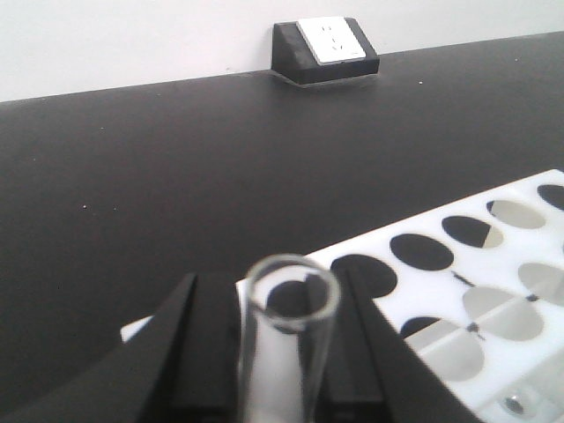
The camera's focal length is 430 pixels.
What's the depth of the spot at pixel (110, 145) in this frame? about 44.8 cm
How far from the camera would you say the spot at pixel (144, 373) is? about 7.1 cm
Looking at this photo, what's the depth of the spot at pixel (280, 373)? about 8.3 cm
How far is the spot at pixel (241, 196) located from the spot at pixel (32, 109)? about 31.2 cm
In terms of distance to the camera, which is greater: the spot at pixel (241, 196) or the spot at pixel (32, 109)? the spot at pixel (32, 109)
How far back from the lens is the spot at pixel (458, 33)? about 86.2 cm
Compute the depth of the spot at pixel (508, 247) in camera coordinates. about 17.1 cm
